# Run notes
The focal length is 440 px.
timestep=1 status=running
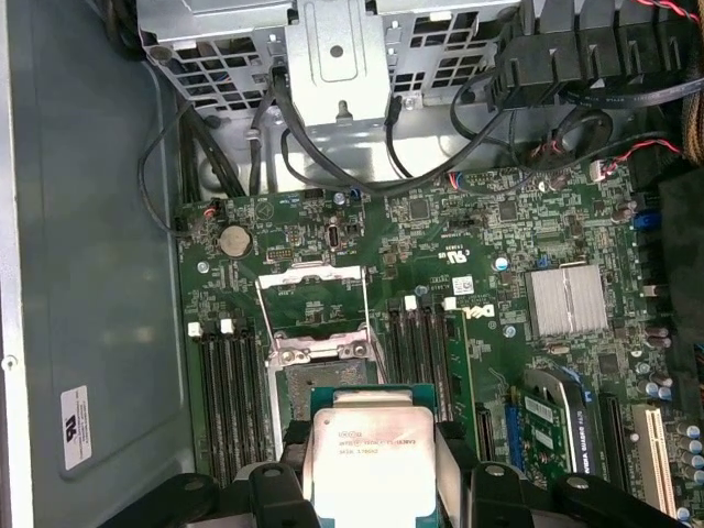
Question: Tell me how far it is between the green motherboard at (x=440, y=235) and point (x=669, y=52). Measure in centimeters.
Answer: About 15.1 centimetres.

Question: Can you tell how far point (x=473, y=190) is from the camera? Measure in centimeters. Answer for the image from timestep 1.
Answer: About 28.9 centimetres.

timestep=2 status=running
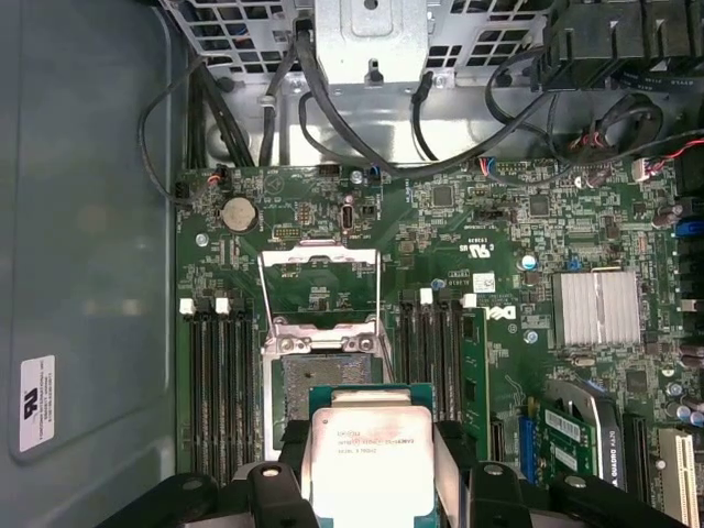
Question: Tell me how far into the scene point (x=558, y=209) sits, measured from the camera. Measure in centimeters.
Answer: Estimated at 26.2 centimetres.

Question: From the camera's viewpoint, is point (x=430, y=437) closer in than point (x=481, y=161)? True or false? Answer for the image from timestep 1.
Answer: true

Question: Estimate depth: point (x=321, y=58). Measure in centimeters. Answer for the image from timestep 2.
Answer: Around 18.6 centimetres.

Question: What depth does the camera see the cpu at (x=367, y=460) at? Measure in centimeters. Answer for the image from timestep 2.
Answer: The cpu at (x=367, y=460) sits about 14.1 centimetres away.

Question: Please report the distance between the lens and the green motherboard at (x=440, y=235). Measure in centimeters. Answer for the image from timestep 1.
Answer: Estimated at 28.7 centimetres.

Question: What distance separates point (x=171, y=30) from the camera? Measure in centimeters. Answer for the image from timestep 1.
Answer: Looks like 21.7 centimetres.

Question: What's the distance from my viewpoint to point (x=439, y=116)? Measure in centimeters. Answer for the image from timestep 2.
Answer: 28.1 centimetres from the camera.

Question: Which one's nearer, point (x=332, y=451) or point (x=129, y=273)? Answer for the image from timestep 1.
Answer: point (x=332, y=451)

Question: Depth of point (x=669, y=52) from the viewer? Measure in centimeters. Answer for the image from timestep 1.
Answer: Around 21.8 centimetres.

